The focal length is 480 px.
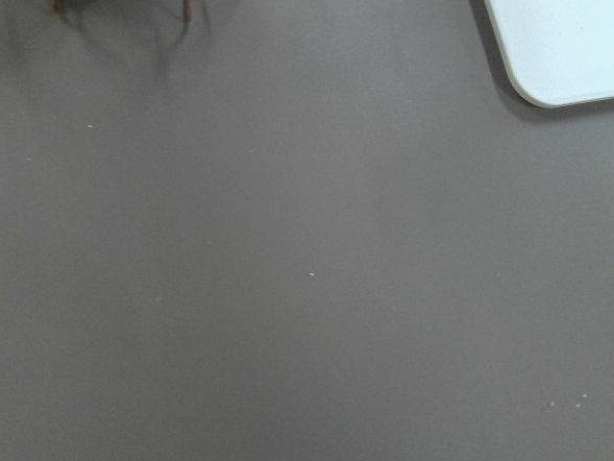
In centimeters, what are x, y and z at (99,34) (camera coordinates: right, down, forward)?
(-14.1, -13.3, 33.3)

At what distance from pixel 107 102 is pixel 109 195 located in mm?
64

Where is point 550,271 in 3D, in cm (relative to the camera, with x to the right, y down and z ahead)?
(18.4, 3.1, 36.5)

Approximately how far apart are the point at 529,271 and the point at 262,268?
20.0cm

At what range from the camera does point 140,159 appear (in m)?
0.32

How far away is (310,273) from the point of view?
0.33 metres

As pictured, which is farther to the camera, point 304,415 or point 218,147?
point 218,147

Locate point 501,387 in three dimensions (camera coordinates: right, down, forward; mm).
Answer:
(136, 110, 336)

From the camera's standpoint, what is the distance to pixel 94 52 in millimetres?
330

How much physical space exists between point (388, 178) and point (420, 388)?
0.485 feet

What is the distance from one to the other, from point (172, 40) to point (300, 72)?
0.304 ft

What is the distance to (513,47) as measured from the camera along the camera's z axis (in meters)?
0.40

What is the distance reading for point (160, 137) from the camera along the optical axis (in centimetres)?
32.6

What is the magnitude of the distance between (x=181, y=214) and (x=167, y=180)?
2.4 cm

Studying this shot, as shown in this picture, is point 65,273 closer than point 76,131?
Yes

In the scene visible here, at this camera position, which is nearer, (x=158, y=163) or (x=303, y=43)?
(x=158, y=163)

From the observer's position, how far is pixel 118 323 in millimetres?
294

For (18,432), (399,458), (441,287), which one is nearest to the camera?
(18,432)

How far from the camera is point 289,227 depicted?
0.33 m

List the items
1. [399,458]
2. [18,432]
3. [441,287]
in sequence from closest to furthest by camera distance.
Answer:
[18,432]
[399,458]
[441,287]

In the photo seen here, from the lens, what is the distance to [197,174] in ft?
1.07

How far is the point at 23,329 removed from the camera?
0.926 ft

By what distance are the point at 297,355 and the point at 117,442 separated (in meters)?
0.12
